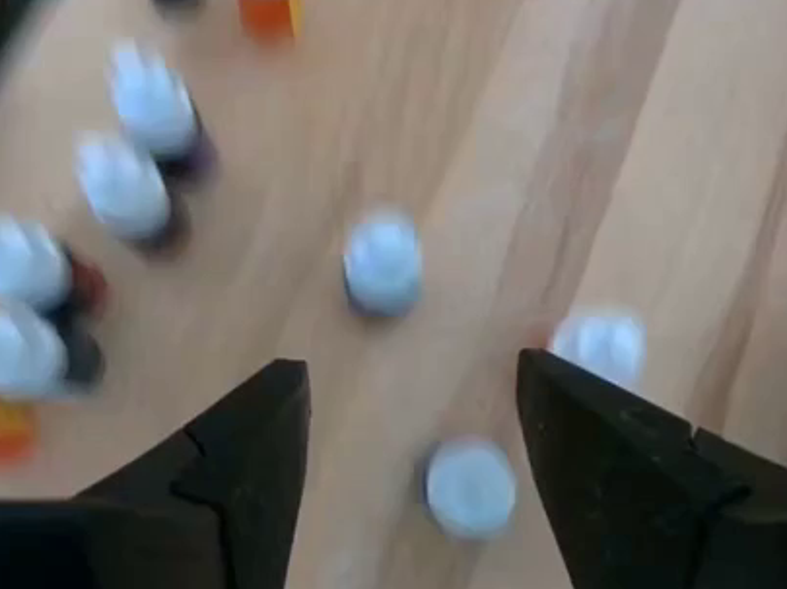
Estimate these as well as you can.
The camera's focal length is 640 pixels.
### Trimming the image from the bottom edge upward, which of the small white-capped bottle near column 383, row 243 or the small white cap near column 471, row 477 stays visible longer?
the small white-capped bottle

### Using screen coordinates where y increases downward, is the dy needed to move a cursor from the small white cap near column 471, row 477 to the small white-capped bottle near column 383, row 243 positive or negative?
negative

